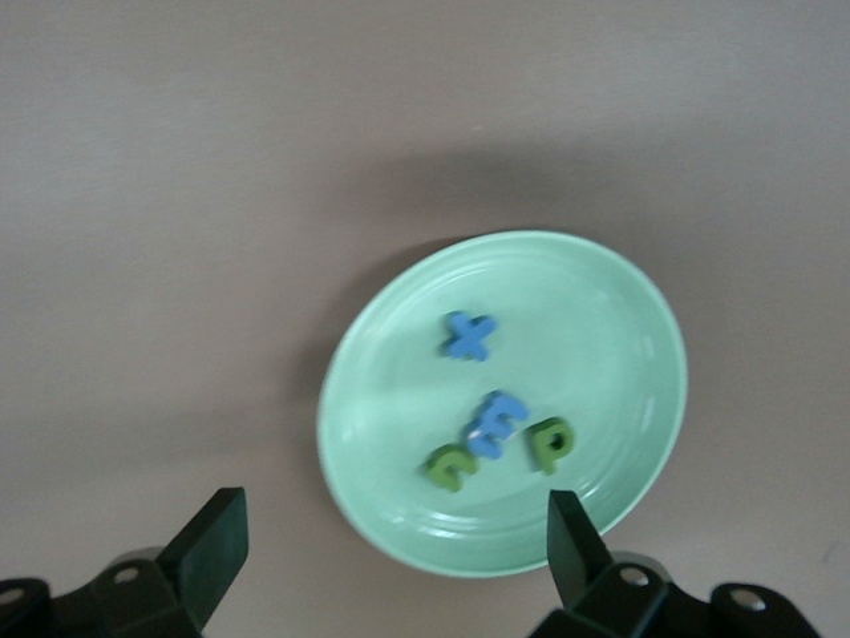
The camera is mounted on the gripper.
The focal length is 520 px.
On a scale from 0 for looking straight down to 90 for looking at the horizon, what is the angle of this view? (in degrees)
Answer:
19
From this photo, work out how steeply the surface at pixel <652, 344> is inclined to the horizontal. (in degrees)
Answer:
56
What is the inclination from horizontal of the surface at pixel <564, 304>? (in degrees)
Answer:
7
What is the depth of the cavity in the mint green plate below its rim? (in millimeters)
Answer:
25
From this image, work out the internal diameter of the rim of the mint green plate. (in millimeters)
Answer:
192
